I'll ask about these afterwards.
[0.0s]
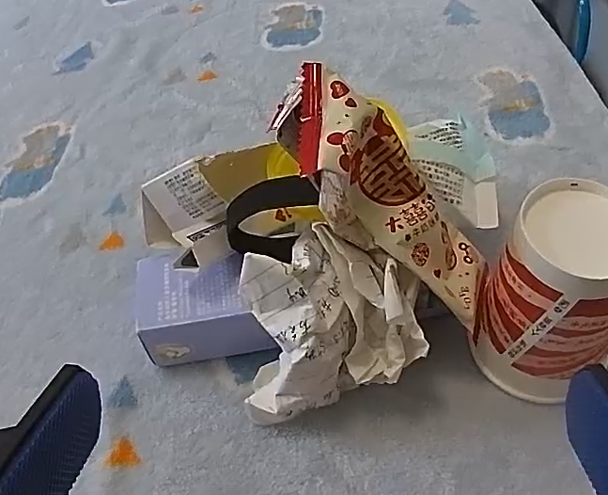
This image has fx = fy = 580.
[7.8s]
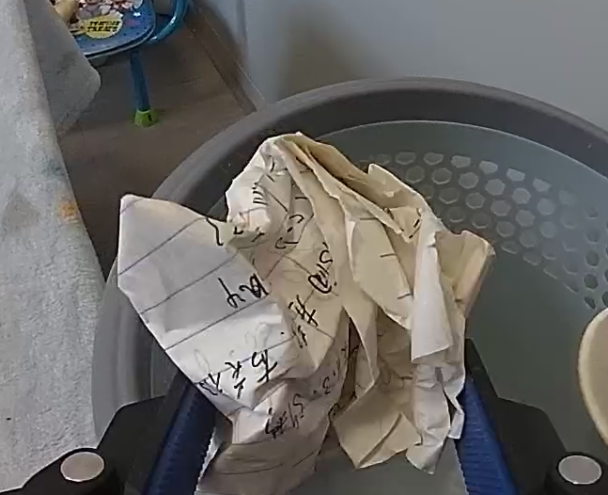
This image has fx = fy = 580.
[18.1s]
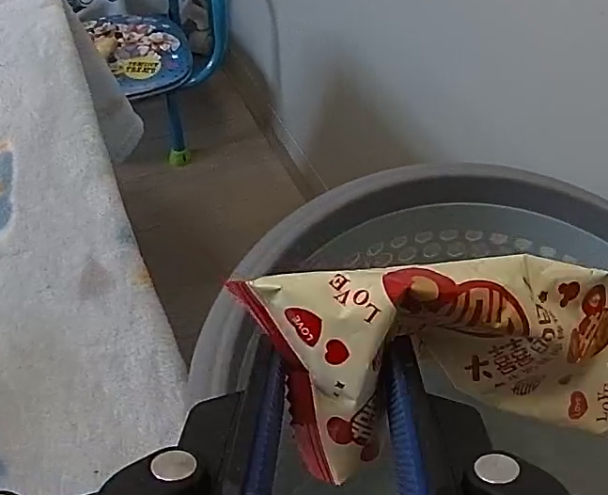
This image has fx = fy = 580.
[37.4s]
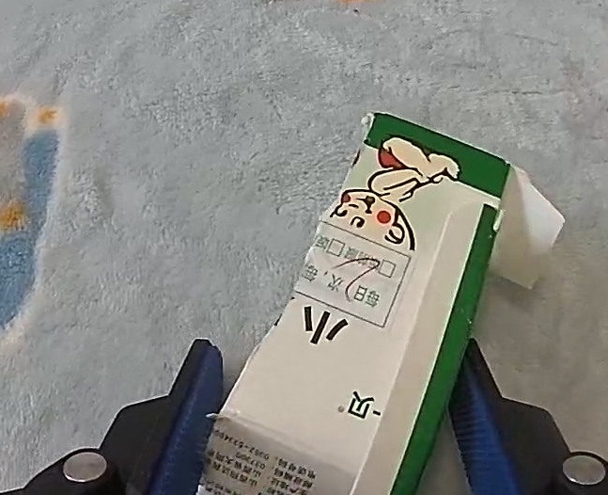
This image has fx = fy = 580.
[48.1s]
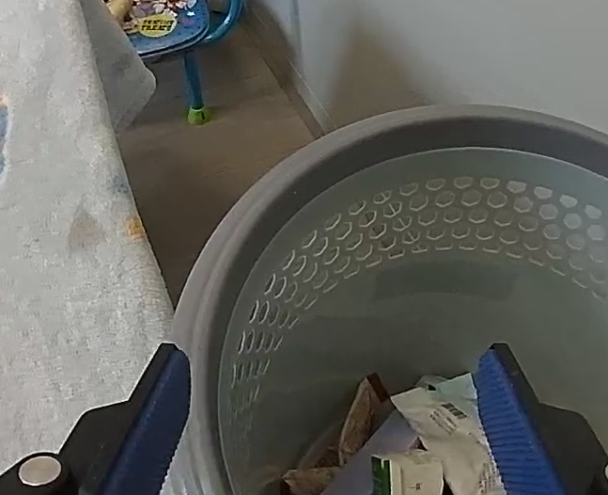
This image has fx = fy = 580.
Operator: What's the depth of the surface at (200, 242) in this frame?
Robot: 31.4 in
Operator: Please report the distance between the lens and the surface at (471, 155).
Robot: 10.4 in
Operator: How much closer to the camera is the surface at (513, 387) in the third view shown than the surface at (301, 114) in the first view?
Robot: 2.7 in
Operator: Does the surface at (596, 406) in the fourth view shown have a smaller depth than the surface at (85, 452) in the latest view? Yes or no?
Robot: No
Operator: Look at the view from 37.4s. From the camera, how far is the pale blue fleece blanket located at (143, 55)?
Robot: 6.8 in
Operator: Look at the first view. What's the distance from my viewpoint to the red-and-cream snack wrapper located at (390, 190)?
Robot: 8.8 in
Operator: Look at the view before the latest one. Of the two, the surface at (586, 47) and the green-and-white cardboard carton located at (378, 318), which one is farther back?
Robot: The surface at (586, 47)
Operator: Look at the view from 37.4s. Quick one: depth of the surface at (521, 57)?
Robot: 7.1 in
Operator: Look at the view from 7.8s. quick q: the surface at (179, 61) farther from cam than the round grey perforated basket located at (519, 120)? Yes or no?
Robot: Yes
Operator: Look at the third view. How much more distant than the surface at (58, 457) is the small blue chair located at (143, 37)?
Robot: 26.6 in
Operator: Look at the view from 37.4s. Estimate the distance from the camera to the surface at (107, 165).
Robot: 6.0 in
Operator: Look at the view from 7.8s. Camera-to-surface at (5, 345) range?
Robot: 7.4 in
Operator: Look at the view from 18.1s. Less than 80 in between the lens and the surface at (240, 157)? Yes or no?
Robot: Yes
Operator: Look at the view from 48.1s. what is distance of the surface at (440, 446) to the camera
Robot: 13.5 in
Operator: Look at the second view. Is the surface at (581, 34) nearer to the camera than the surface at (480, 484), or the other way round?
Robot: The surface at (480, 484)
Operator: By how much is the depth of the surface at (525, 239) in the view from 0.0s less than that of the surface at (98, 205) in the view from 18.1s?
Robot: 3.1 in
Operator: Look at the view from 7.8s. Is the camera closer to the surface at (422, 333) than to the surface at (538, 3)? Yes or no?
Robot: Yes
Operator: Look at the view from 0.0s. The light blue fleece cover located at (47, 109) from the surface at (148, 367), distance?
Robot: 10.5 in
